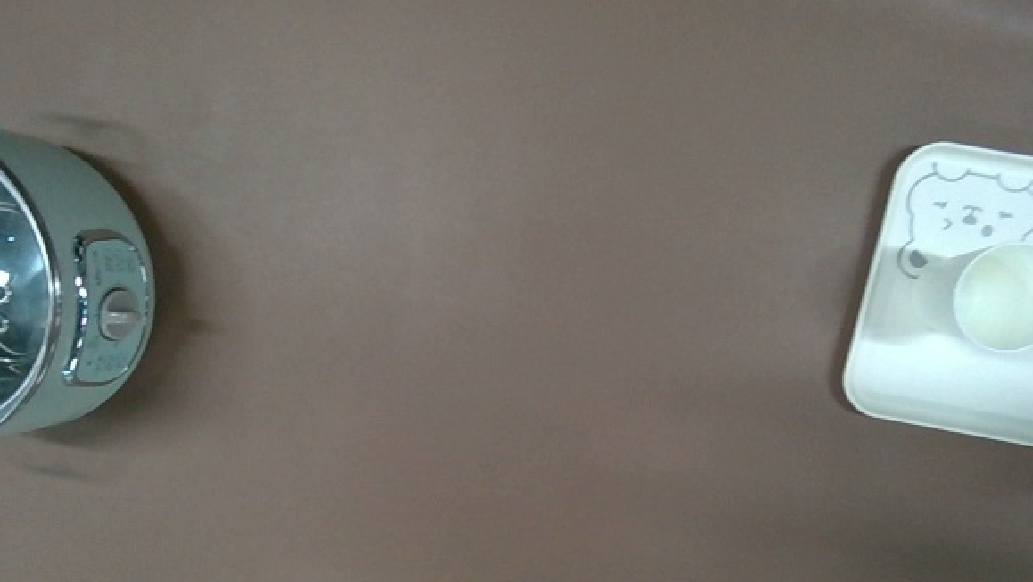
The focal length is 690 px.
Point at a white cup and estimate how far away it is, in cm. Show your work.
Pixel: (999, 297)
Opposite edges: (981, 250), (1003, 350)
Span in the image = √((1003 - 981)² + (350 - 250)²) = 102 px
Actual span ≈ 7.2 cm
Distance from the camera = focal length · actual span / span in the image = 690 · 7.2 / 102 = 48.7 cm
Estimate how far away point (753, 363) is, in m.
0.58
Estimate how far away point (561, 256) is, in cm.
58.1
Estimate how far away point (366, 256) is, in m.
0.59
